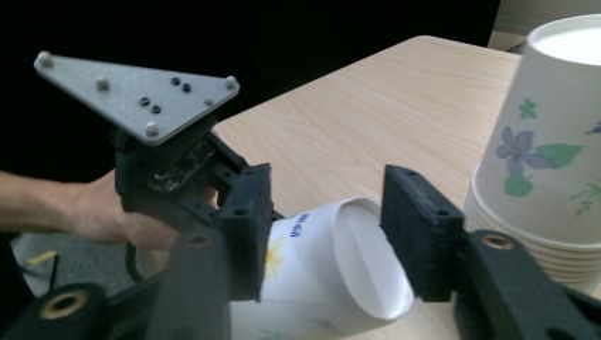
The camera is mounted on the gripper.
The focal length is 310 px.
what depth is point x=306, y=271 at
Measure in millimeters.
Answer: About 130mm.
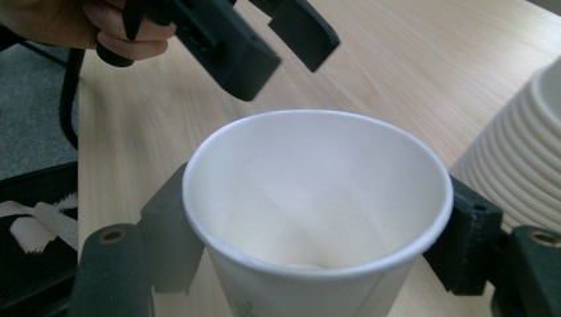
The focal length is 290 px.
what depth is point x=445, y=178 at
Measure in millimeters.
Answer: About 69mm.
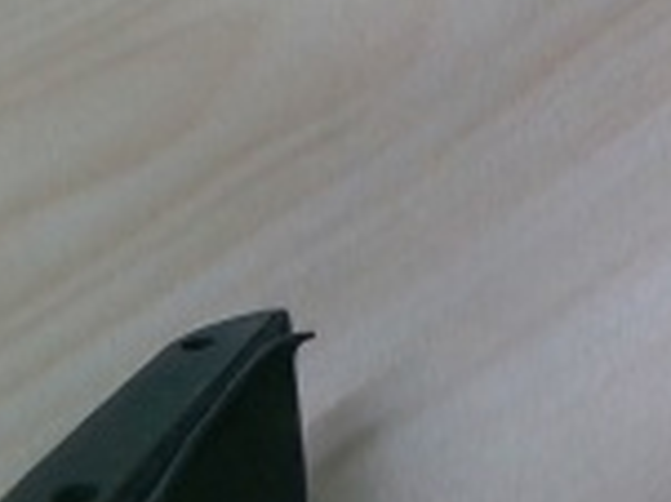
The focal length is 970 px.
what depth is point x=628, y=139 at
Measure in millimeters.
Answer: About 124mm.
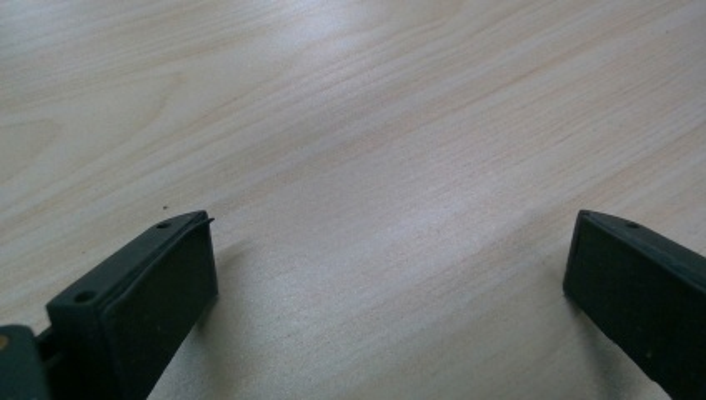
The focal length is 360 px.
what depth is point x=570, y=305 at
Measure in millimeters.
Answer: About 98mm.
